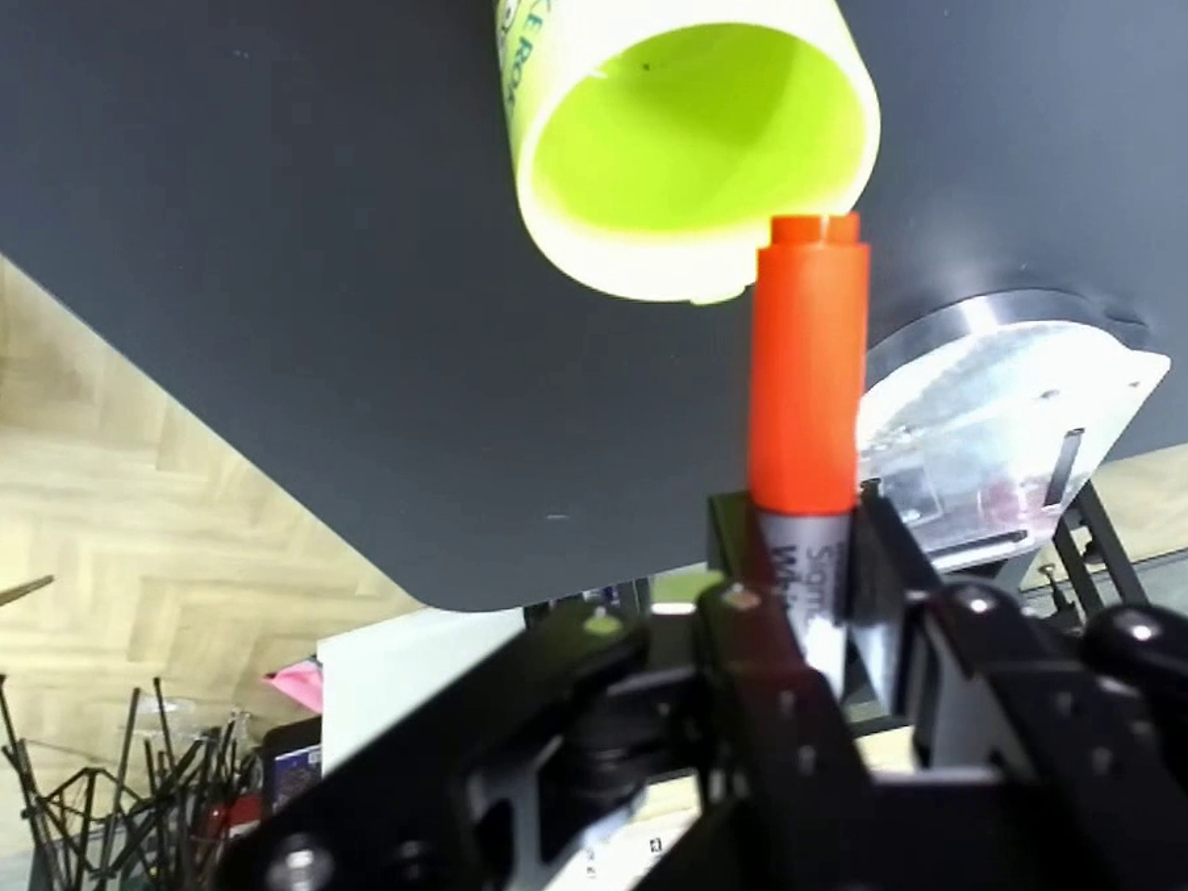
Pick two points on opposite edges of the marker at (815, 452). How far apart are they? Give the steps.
Physical size ≈ 1.7 cm
Opposite edges: (749, 449), (856, 454)
Size in pixels = √((856 − 749)² + (454 − 449)²) = 107 px
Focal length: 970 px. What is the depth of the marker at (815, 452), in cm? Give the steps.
Distance from the camera = focal length × physical size / size in pixels = 970 × 1.7 / 107 = 15.4 cm
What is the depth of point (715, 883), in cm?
8.3
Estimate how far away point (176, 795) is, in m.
2.946
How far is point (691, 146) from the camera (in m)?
0.281
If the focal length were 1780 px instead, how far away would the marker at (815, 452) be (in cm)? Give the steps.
Distance from the camera = focal length × physical size / size in pixels = 1780 × 1.7 / 107 = 28.3 cm
